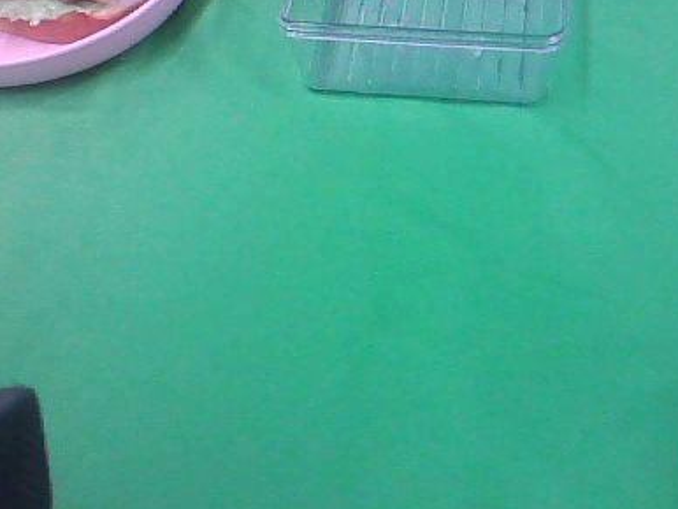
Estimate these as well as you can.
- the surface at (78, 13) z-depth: 17 inches
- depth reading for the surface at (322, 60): 16 inches
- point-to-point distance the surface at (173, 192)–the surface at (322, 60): 4 inches
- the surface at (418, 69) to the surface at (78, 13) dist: 7 inches
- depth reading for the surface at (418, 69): 16 inches
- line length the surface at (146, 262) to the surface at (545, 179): 7 inches
